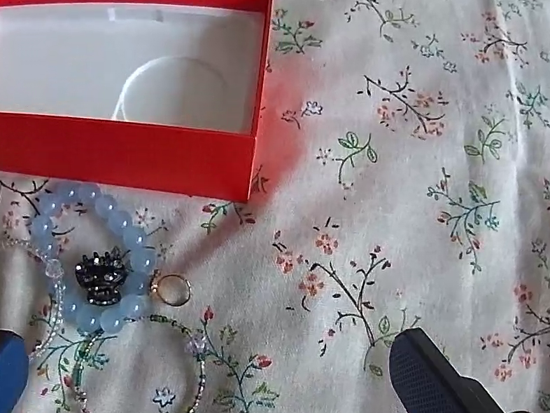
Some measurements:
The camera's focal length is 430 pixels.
the black charm at (101, 280) est. width: 1.0 inches
the red box at (93, 150) or the floral bedspread at (471, 52) in front: the red box
